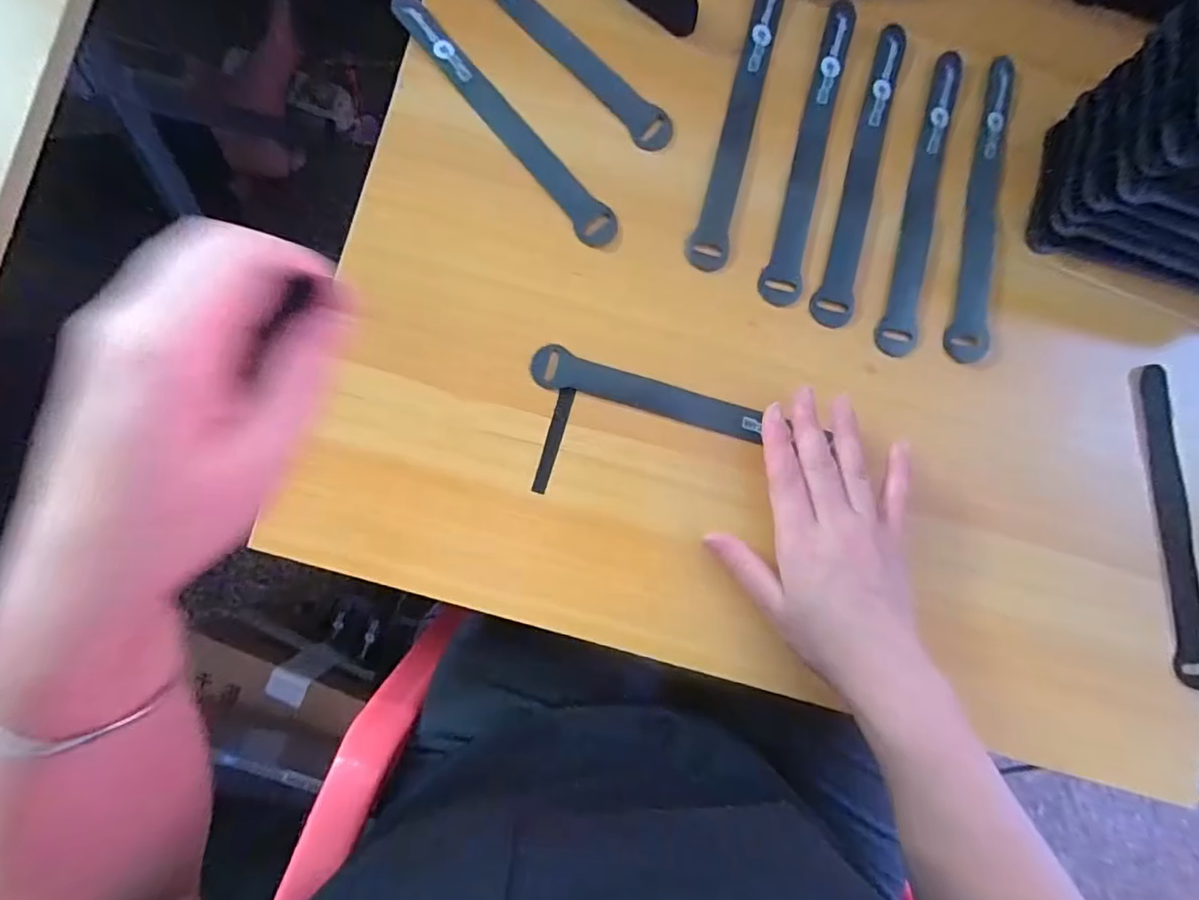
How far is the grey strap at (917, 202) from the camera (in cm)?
36.2
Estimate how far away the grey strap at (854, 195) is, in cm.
36.1
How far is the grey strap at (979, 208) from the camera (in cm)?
36.0
